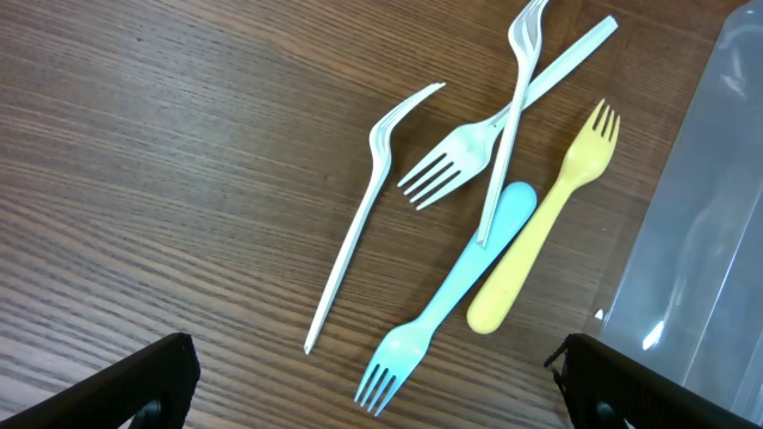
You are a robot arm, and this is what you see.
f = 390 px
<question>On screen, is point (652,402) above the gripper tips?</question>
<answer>No.</answer>
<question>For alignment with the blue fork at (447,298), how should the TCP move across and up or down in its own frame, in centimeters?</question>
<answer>Right 3.8 centimeters, down 6.9 centimeters.</answer>
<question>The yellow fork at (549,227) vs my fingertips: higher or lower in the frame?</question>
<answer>Higher.</answer>
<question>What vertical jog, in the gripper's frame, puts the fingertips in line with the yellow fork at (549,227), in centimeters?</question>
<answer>Down 3.5 centimeters.</answer>
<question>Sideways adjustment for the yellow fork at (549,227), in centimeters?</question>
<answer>Right 10.0 centimeters.</answer>
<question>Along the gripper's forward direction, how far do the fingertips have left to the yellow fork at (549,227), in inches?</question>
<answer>5.3 inches.</answer>
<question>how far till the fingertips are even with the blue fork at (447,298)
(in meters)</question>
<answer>0.108 meters.</answer>
